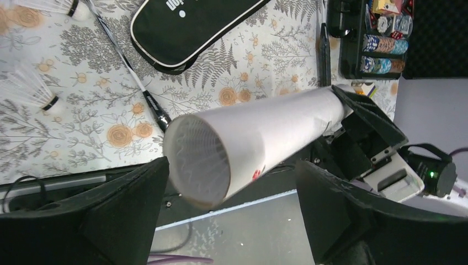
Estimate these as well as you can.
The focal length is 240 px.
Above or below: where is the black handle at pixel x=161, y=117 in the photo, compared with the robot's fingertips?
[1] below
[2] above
2
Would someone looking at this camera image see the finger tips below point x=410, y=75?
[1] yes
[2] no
1
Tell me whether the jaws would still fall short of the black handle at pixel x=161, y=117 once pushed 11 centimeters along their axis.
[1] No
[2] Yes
2
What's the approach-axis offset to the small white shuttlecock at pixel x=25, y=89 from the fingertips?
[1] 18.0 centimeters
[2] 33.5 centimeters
1
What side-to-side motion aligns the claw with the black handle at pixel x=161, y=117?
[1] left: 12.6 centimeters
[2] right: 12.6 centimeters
1
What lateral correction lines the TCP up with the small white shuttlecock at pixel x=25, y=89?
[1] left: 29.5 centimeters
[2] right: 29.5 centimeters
1
